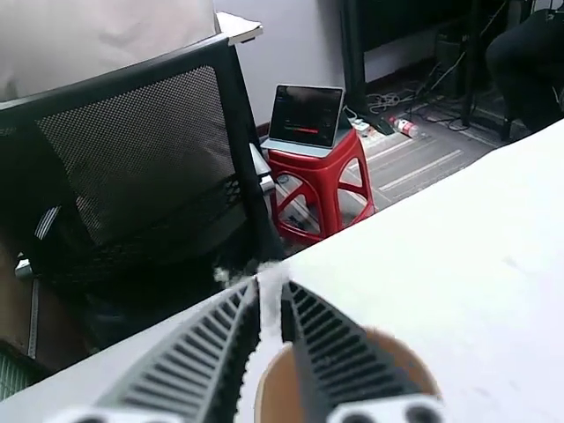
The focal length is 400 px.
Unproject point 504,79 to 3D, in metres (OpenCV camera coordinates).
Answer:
(0.856, -0.510, 1.543)

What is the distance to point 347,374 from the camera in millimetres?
90

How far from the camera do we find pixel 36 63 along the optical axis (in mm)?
574

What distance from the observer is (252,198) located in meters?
0.785

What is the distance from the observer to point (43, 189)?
0.596 metres

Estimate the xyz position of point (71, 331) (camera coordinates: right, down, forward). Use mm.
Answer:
(-617, 351, 1169)

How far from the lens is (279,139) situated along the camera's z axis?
1323 millimetres

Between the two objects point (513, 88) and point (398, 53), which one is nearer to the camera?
point (513, 88)

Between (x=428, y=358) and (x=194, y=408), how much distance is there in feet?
1.110

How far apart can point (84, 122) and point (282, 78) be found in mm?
1652

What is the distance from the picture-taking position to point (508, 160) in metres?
0.562

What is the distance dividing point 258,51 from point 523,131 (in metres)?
1.285

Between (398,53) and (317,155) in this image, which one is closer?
(317,155)

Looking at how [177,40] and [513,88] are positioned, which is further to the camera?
[513,88]

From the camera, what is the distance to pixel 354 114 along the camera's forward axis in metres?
2.201

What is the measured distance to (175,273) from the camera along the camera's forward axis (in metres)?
0.791

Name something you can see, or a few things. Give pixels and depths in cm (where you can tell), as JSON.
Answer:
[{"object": "open laptop", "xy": [304, 119], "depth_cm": 126.4}, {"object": "red stool", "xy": [317, 189], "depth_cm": 125.7}, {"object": "black mesh chair", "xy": [133, 159]}]

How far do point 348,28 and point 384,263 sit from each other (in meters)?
1.782
